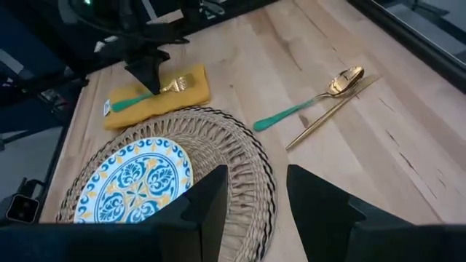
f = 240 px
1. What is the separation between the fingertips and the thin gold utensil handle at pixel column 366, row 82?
372 mm.
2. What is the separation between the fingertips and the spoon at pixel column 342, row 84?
342 mm.
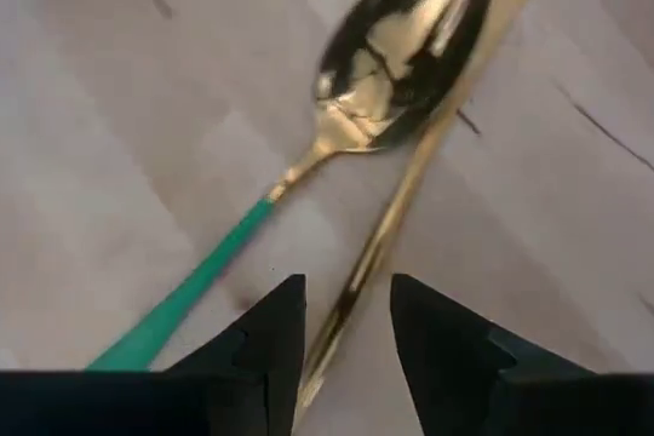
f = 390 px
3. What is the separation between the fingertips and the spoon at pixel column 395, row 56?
79 mm.
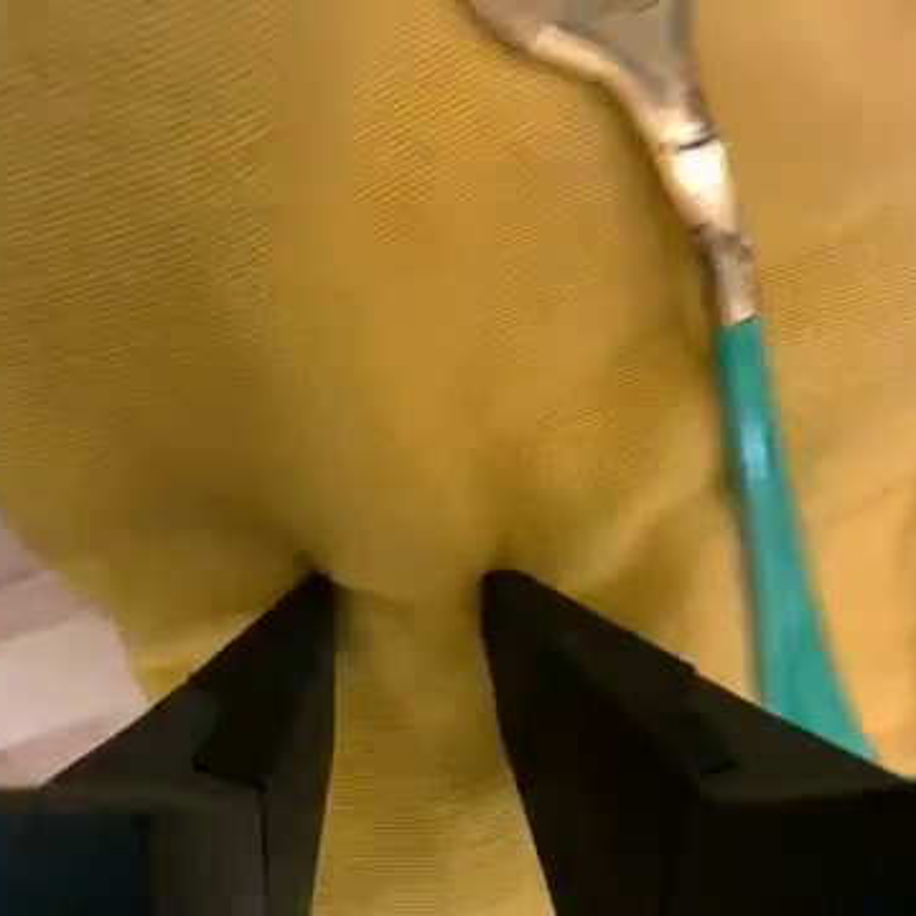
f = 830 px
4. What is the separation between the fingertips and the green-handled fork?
70 mm.
